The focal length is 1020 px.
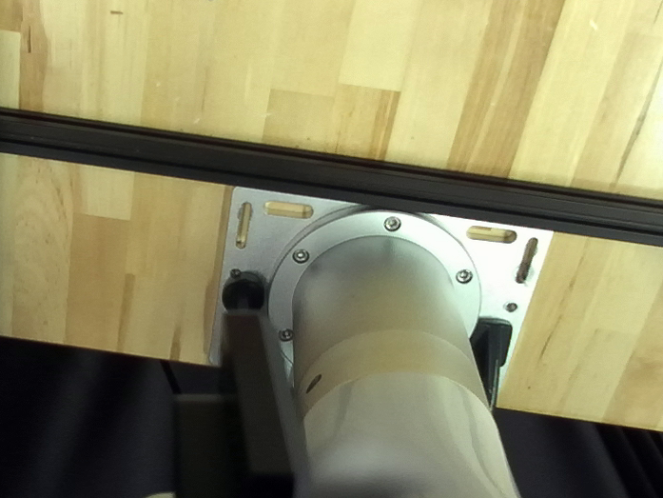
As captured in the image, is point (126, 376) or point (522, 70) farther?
point (126, 376)

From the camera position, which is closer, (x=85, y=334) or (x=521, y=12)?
(x=521, y=12)

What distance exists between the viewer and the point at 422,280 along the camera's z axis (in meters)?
0.539

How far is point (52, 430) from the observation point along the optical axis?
880mm

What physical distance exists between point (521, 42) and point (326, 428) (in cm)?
24.5

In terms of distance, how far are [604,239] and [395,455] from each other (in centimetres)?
25.0

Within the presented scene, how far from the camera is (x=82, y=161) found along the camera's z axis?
57.7 centimetres

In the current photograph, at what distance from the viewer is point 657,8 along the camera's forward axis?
0.572m

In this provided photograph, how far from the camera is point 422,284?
0.535 meters

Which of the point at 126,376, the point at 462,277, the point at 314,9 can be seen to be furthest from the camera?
the point at 126,376

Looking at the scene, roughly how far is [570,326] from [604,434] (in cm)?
33.9

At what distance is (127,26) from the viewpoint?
556mm

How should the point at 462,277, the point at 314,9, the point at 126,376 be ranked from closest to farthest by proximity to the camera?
the point at 314,9 < the point at 462,277 < the point at 126,376

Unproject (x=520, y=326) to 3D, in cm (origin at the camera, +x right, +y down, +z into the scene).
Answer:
(11.4, 4.9, 65.6)

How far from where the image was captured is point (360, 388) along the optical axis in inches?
17.96

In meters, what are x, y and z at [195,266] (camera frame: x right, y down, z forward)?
(-0.085, 0.010, 0.625)

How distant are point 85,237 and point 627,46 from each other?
12.50 inches

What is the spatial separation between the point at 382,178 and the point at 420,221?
0.033m

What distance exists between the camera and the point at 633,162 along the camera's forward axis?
61.0 cm

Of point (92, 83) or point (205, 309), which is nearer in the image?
point (92, 83)

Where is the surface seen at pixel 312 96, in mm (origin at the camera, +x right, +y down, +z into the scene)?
(-13, -84, 581)

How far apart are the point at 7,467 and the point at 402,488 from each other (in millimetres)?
544

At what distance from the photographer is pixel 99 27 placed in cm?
55.4
